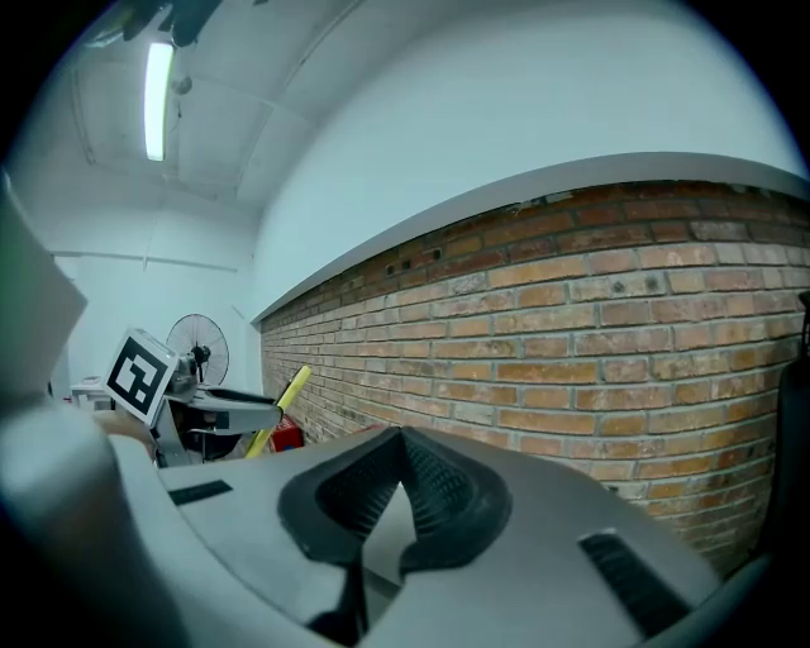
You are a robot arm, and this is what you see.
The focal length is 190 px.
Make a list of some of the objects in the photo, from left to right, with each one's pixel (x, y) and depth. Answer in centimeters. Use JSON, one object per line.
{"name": "yellow tube", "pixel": [256, 447], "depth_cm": 16.9}
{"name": "red box", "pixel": [287, 434], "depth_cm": 105.8}

